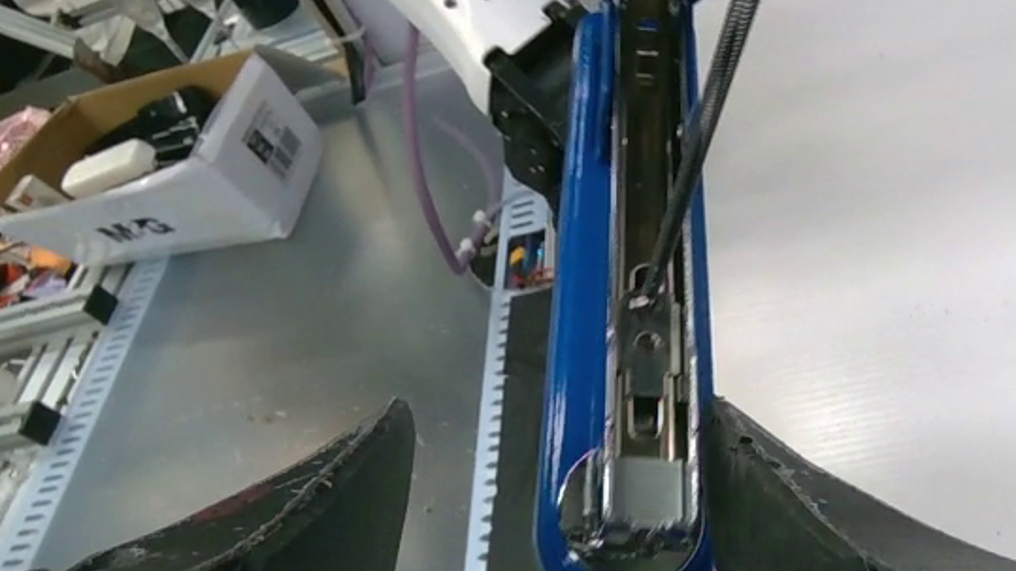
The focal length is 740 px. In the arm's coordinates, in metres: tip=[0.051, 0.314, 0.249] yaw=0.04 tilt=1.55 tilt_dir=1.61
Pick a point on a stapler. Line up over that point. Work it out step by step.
Stapler: pixel (585, 332)
Where the gripper would land: (556, 417)
Gap right in the image ≈ 0.010 m
Gap up in the image ≈ 0.013 m
Image right, in the arm's axes = (cos(yaw), sin(yaw)) = (cos(0.04), sin(0.04)) = (0.999, 0.040)
Image up, in the arm's axes = (-sin(yaw), cos(yaw)) = (-0.040, 0.999)
Move = gap right × image right + gap up × image up = 0.010 × (0.999, 0.040) + 0.013 × (-0.040, 0.999) = (0.009, 0.013) m
Target = tip + move = (0.051, 0.314) + (0.009, 0.013) = (0.060, 0.327) m
Length of the move = √(0.009² + 0.013²) = 0.016 m
Lined up before the move (within 0.02 m)? 0.016 < 0.02, so yes
